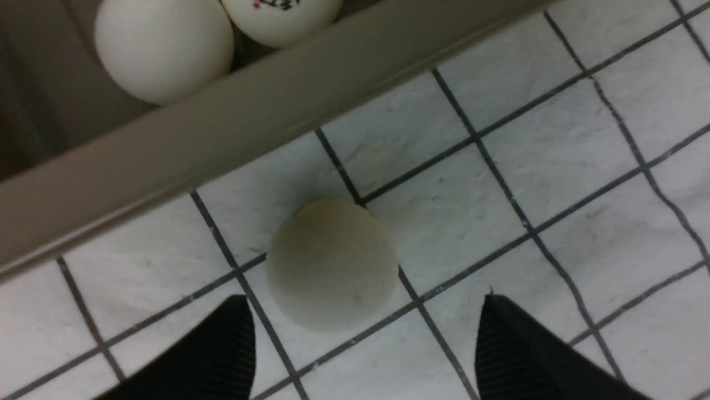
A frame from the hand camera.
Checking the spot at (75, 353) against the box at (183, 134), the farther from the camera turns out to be the spot at (75, 353).
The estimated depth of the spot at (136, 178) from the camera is 8.1 centimeters.
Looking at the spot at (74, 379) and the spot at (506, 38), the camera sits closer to the spot at (74, 379).
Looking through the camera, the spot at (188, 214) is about 16.8 centimeters away.
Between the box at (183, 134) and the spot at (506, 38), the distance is 14.2 centimeters.
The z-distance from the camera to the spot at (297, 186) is 17.2 centimeters.
